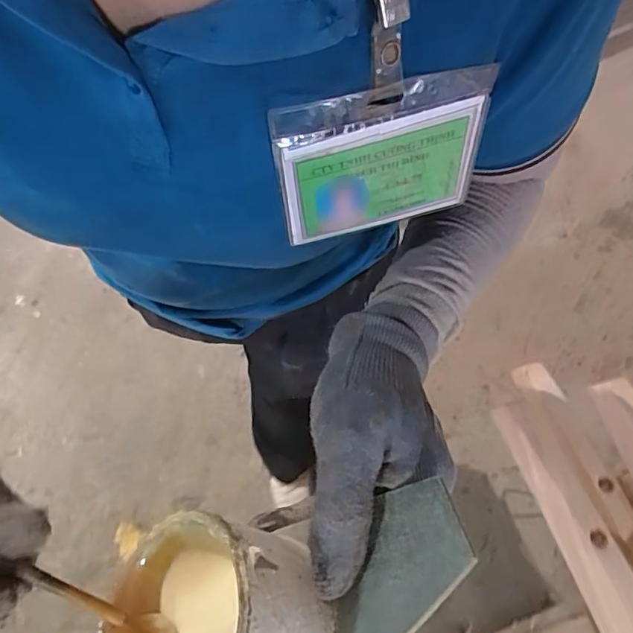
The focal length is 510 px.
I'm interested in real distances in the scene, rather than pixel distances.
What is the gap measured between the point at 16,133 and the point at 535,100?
0.819 feet

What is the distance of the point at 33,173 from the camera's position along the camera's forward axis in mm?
246

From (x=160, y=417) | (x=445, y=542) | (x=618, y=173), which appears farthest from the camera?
(x=618, y=173)

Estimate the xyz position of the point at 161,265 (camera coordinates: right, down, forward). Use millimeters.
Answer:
(-111, -37, 369)

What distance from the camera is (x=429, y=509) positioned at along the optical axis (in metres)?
0.195

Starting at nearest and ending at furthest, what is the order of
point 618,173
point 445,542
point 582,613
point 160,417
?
1. point 445,542
2. point 582,613
3. point 160,417
4. point 618,173

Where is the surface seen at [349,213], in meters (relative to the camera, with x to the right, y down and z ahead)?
(0.017, -0.053, 0.264)

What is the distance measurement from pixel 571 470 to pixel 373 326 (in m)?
0.423

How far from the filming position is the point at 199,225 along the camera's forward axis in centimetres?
26.5

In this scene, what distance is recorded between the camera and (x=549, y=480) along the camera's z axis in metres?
0.538

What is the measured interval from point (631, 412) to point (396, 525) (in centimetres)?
44.1

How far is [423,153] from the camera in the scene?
0.809 ft

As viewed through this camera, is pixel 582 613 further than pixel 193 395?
No

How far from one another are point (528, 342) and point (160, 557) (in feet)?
4.127

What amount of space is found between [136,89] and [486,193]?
0.712 ft

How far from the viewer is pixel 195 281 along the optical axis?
36.9 cm

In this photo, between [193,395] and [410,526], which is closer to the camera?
[410,526]

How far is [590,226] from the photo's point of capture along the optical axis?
57.26 inches

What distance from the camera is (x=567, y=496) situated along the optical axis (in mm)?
526

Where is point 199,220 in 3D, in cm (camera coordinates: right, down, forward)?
(-6.0, -5.0, 26.3)

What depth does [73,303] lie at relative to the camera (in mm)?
1378

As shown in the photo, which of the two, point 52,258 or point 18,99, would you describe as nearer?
point 18,99

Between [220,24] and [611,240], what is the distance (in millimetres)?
1496
